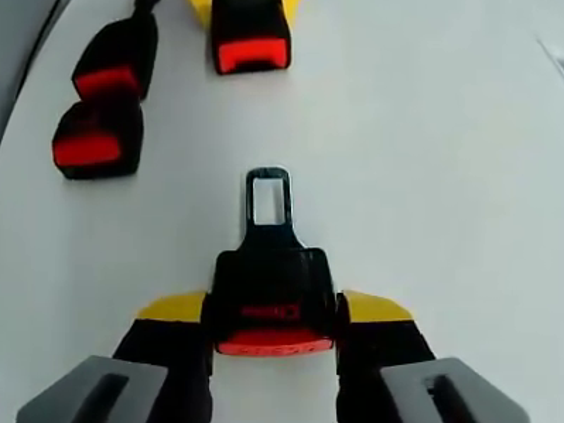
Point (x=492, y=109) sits 184 mm from the camera.
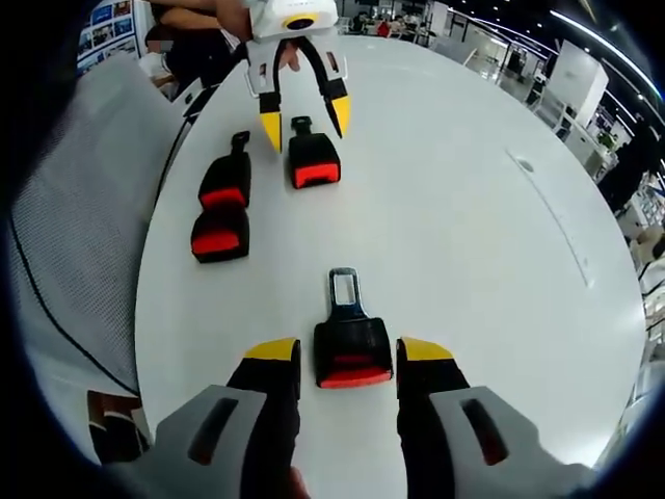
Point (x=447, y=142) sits 284 mm from the camera.
